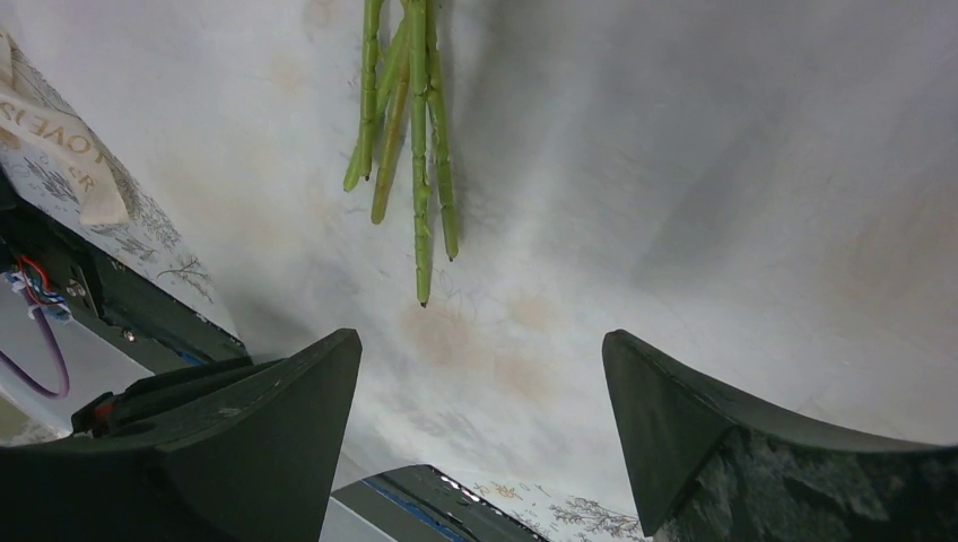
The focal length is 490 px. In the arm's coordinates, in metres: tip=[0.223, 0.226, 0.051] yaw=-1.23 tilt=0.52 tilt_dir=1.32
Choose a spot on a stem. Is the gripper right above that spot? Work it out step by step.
Stem: at (437, 102)
Spot straight below the gripper: (535, 263)
Gap right in the image ≈ -0.035 m
Gap up in the image ≈ 0.056 m
Image right, in the arm's axes = (cos(yaw), sin(yaw)) = (cos(-1.23), sin(-1.23)) = (0.334, -0.942)
Image up, in the arm's axes = (-sin(yaw), cos(yaw)) = (0.942, 0.334)
Move = gap right * image right + gap up * image up = -0.035 * (0.334, -0.942) + 0.056 * (0.942, 0.334) = (0.041, 0.052) m
New position = tip + move = (0.223, 0.226) + (0.041, 0.052) = (0.264, 0.278) m
Length of the move = sqrt(0.041^2 + 0.052^2) = 0.066 m
Lined up (within 0.02 m)? 0.066 >= 0.02, so no
